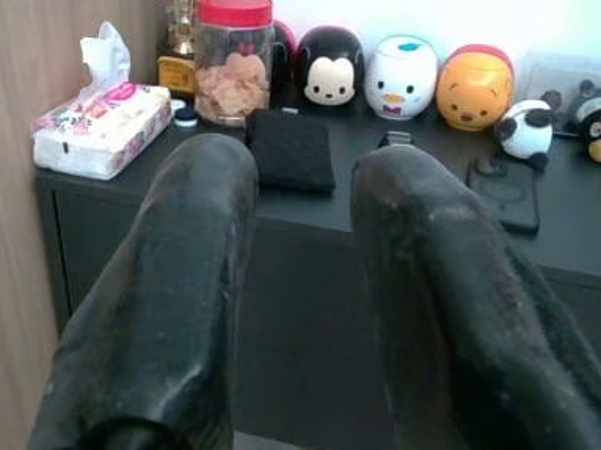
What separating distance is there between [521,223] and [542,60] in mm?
354

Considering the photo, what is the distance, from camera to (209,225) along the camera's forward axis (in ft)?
0.223

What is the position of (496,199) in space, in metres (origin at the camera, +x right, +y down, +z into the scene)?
(0.210, -0.028, 0.684)

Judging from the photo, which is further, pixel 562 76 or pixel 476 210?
pixel 562 76

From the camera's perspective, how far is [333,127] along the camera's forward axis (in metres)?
0.823

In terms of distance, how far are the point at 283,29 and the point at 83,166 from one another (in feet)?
1.279

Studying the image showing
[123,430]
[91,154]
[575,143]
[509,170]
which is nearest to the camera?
[123,430]

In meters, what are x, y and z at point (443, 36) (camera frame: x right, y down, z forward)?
(0.203, -0.271, 0.898)

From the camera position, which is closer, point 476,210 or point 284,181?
point 476,210

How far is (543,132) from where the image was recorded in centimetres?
76.9

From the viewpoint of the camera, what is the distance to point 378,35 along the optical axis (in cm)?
91.3

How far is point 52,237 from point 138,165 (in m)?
0.128

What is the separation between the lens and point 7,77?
0.601 metres

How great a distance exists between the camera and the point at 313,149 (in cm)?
72.6

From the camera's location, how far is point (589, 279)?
603mm

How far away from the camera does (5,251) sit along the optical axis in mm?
651

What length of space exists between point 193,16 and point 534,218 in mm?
514

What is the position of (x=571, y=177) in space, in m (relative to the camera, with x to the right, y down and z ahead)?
(0.324, -0.057, 0.762)

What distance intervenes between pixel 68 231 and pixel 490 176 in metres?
0.483

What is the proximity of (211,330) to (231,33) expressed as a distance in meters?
0.734

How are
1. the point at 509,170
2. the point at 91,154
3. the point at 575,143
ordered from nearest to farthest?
the point at 91,154 → the point at 509,170 → the point at 575,143

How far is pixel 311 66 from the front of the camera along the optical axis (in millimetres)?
846

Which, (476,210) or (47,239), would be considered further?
(47,239)
